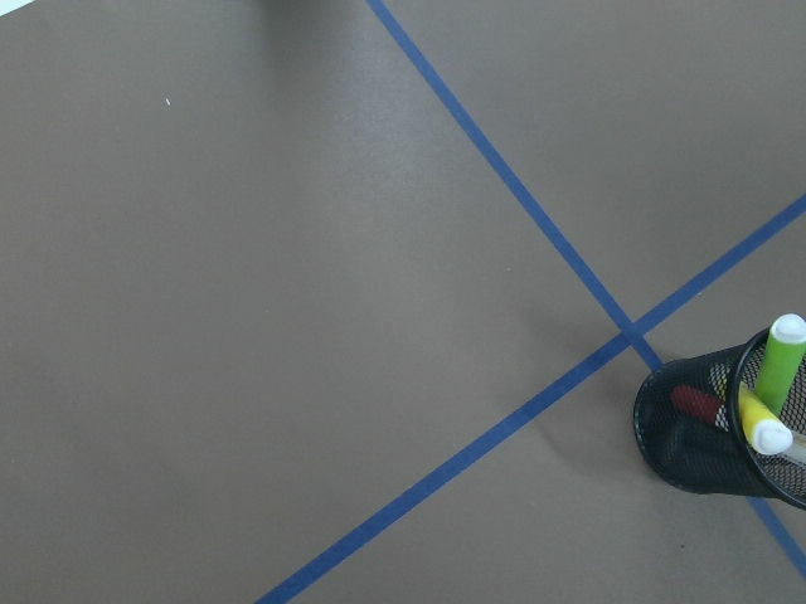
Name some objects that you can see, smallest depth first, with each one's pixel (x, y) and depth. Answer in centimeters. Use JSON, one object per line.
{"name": "green marker", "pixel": [786, 342], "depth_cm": 26.0}
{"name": "yellow marker", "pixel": [762, 429], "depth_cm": 26.3}
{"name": "red marker", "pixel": [690, 400], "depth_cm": 32.1}
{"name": "black mesh pen holder", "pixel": [688, 429], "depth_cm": 32.2}

